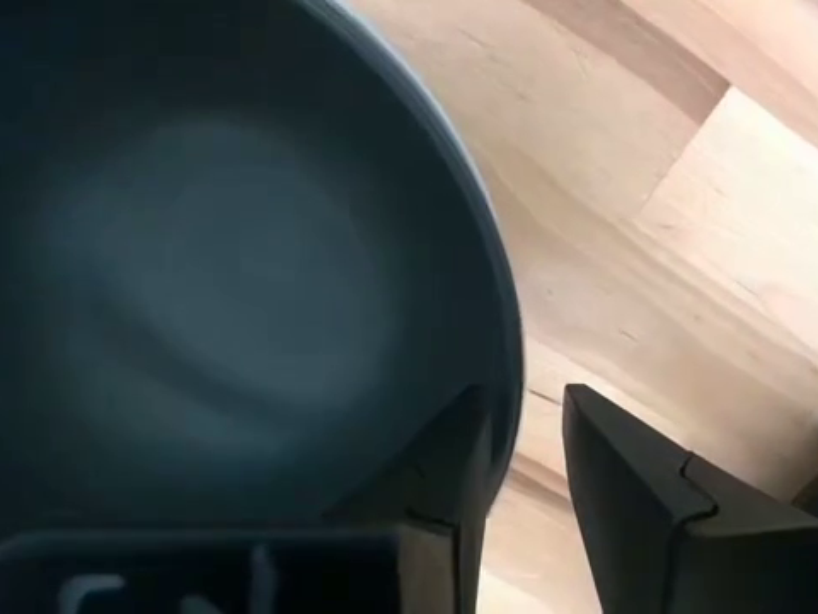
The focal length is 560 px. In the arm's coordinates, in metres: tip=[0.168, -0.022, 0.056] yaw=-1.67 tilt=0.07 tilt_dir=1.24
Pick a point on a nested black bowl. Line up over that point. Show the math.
Nested black bowl: pixel (512, 367)
Going straight down, the gripper lands at: (531, 294)
Error right in the picture ≈ -0.005 m
Error up in the picture ≈ 0.000 m
Picture right, in the arm's axes = (cos(yaw), sin(yaw)) = (cos(-1.67), sin(-1.67)) = (-0.099, -0.995)
Picture up, in the arm's axes = (-sin(yaw), cos(yaw)) = (0.995, -0.099)
Move = error right * picture right + error up * picture up = -0.005 * (-0.099, -0.995) + 0.000 * (0.995, -0.099) = (0.000, 0.005) m
New position = tip + move = (0.168, -0.022) + (0.000, 0.005) = (0.168, -0.017) m
Length of the move = sqrt(0.000^2 + 0.005^2) = 0.005 m
Lined up before moving (within 0.02 m)? 0.005 < 0.02, so yes
